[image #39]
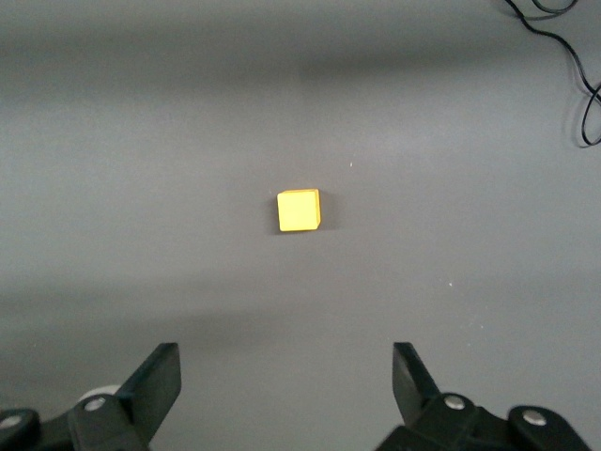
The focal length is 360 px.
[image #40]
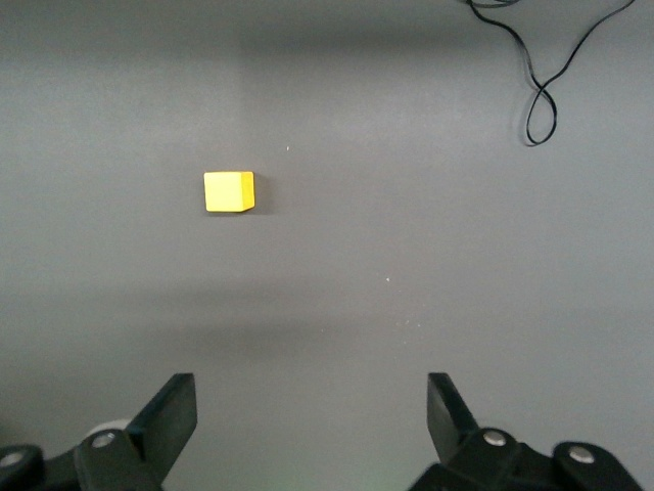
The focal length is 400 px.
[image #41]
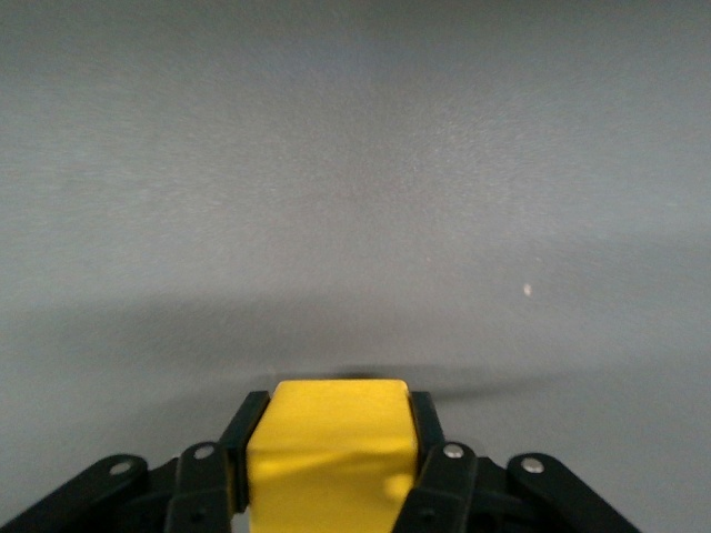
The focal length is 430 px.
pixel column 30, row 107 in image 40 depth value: 0.542 m
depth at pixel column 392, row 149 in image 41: 0.186 m
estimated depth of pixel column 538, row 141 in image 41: 0.187 m
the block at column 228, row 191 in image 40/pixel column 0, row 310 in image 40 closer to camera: The block at column 228, row 191 in image 40
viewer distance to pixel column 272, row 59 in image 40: 0.524 m
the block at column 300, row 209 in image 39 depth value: 0.479 m
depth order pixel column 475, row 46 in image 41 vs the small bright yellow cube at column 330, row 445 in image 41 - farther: Pixel column 475, row 46 in image 41
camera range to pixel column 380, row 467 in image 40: 0.638 m
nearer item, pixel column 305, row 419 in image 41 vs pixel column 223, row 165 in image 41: Pixel column 305, row 419 in image 41
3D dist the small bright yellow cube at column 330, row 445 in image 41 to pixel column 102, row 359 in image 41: 0.129 m
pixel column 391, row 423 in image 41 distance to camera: 0.134 m
